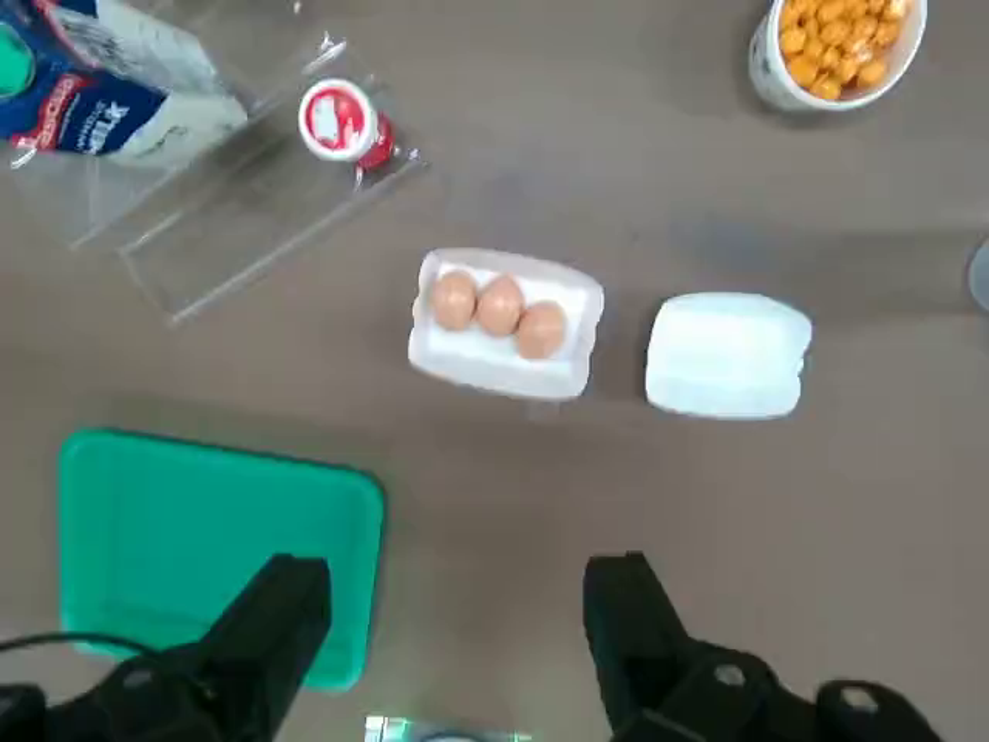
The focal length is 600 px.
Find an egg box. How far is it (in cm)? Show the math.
Location: (475, 359)
Endpoints: (413, 305), (594, 341)
Span in the image = √((594 − 413)² + (341 − 305)²) = 185 px
Physical span ≈ 17.6 cm
Distance = focal length × physical span ÷ span in the image = 600 × 17.6 ÷ 185 = 57.1 cm
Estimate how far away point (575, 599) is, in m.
0.660
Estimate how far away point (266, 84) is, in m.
0.542
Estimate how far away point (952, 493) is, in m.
0.621
